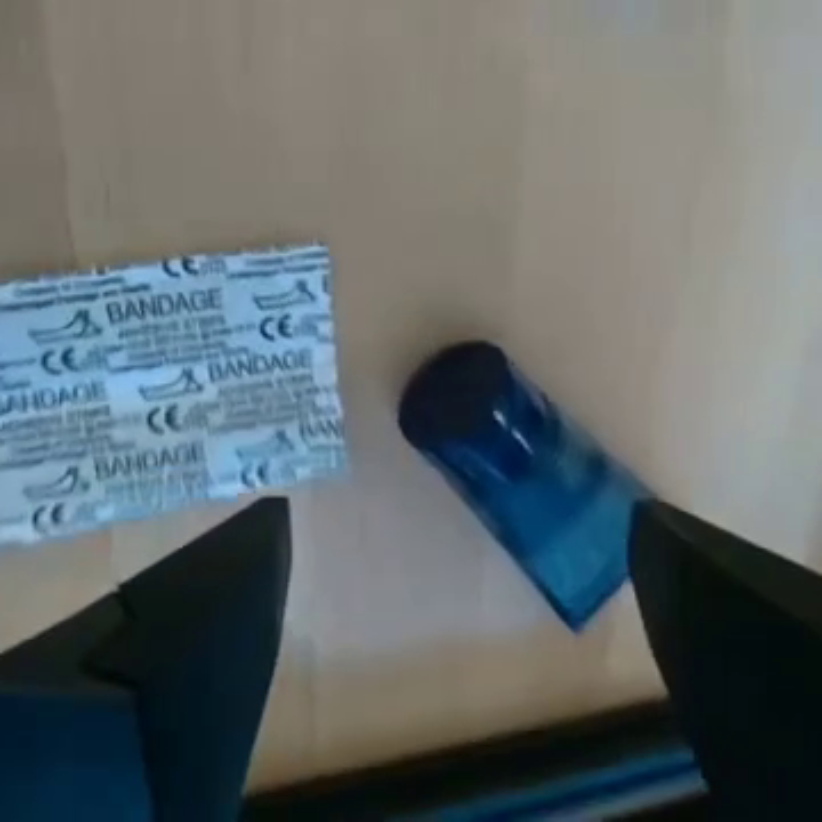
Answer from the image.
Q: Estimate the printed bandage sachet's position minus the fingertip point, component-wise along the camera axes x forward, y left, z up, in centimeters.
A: (4.7, 7.2, 2.2)
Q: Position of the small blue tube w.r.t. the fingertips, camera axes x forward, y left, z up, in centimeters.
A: (6.5, -1.9, 0.2)
